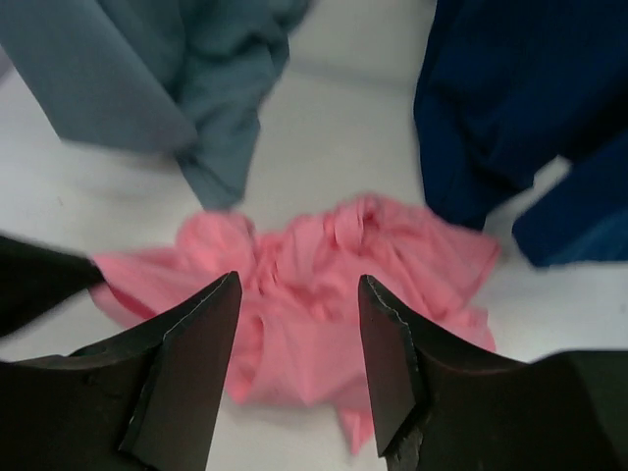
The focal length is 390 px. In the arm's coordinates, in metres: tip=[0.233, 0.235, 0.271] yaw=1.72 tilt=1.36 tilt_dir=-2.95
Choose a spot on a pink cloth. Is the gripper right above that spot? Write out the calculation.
Pink cloth: pixel (297, 347)
Going straight down, the gripper lands at: (345, 372)
Error right in the picture ≈ -0.039 m
Error up in the picture ≈ 0.017 m
Picture right, in the arm's axes = (cos(yaw), sin(yaw)) = (cos(1.72), sin(1.72)) = (-0.149, 0.989)
Picture up, in the arm's axes = (-sin(yaw), cos(yaw)) = (-0.989, -0.149)
Move = error right * picture right + error up * picture up = -0.039 * (-0.149, 0.989) + 0.017 * (-0.989, -0.149) = (-0.011, -0.041) m
New position = tip + move = (0.233, 0.235) + (-0.011, -0.041) = (0.222, 0.194) m
Distance to move = sqrt((-0.011)^2 + (-0.041)^2) = 0.042 m
Lined up (within 0.02 m)? 0.042 >= 0.02, so no
